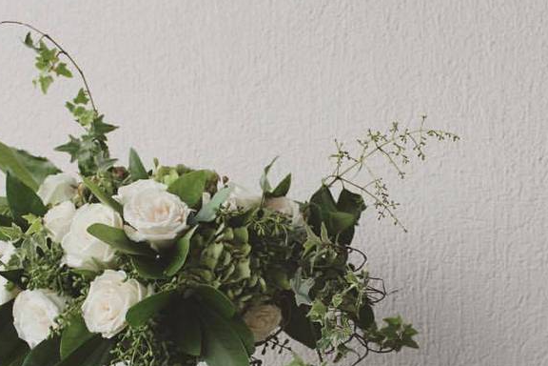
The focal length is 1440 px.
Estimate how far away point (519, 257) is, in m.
1.75
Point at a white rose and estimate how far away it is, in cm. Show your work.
Position in the image: (152, 213)
Edge pixels: (122, 186), (179, 235)
Apparent span = √((179 − 122)² + (235 − 186)²) = 75 px
Physical span ≈ 7.3 cm
Distance = focal length × physical span ÷ apparent span = 1440 × 7.3 ÷ 75 = 140.2 cm
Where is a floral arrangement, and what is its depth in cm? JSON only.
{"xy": [145, 294], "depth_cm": 138.0}
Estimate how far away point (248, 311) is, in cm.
143.3
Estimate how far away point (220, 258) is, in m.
1.40
